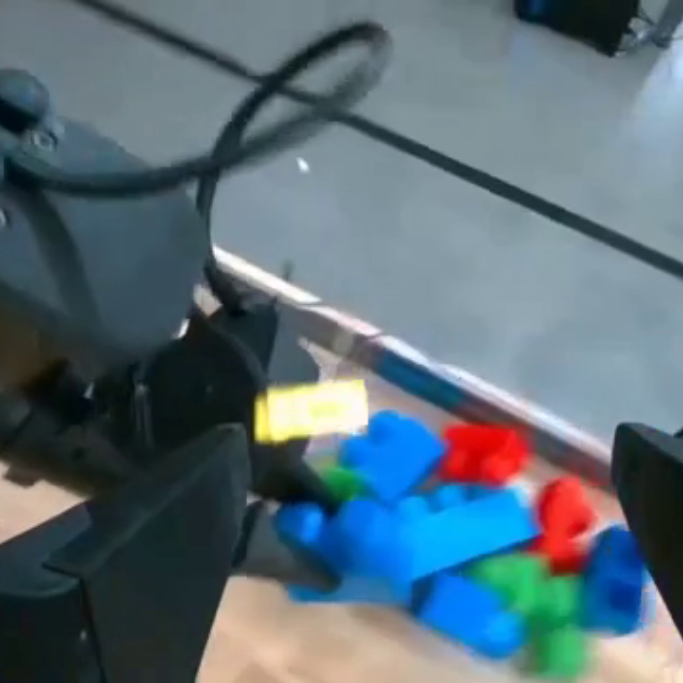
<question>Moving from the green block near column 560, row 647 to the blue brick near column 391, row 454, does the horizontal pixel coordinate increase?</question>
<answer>No.</answer>
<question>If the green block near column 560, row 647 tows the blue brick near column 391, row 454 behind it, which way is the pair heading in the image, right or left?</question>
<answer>Right.</answer>
